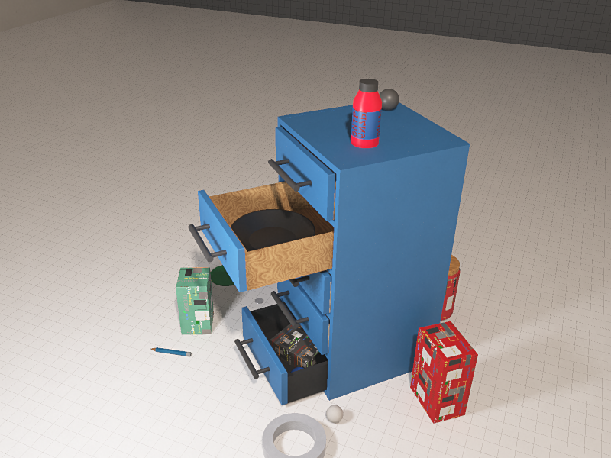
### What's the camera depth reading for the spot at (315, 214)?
about 1188 millimeters

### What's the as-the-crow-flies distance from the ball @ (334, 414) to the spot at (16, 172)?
about 1441 millimeters

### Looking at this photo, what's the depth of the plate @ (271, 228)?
about 1134 millimeters

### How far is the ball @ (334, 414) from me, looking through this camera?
about 1118 millimeters

